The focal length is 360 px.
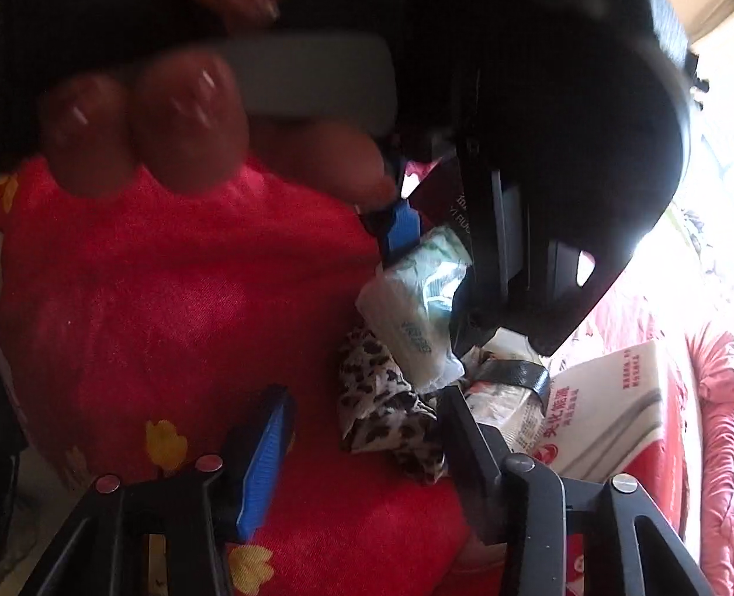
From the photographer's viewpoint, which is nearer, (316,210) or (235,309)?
(235,309)

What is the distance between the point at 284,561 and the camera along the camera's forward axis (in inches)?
3.06

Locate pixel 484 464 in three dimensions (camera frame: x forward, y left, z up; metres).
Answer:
(0.076, -0.028, -0.040)

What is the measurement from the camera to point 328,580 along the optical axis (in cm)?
8.0

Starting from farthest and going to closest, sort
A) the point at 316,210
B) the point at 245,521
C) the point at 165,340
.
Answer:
the point at 316,210 → the point at 165,340 → the point at 245,521

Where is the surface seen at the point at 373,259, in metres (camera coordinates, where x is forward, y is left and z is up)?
(0.156, -0.003, 0.017)

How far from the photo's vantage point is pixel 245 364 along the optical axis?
0.101 meters

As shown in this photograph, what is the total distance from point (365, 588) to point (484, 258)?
0.104 metres

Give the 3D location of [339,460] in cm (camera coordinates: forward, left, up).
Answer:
(10.1, 0.8, -4.9)

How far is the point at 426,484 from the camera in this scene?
0.109 meters

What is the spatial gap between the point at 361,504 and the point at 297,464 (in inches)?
0.95

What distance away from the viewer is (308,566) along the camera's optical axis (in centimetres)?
8.0

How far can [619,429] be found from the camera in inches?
4.50

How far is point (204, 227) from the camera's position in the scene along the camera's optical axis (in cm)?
11.2

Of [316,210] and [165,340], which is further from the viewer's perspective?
[316,210]

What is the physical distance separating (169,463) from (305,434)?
4.1 centimetres

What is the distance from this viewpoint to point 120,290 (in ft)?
0.289

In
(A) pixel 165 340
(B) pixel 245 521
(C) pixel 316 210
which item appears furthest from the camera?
(C) pixel 316 210

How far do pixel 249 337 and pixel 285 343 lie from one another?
1.2 cm

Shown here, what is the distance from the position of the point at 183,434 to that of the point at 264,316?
4.6 centimetres

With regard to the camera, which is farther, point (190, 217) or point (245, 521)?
point (190, 217)

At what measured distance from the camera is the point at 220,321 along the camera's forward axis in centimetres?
10.3

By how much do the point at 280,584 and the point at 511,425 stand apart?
94 millimetres
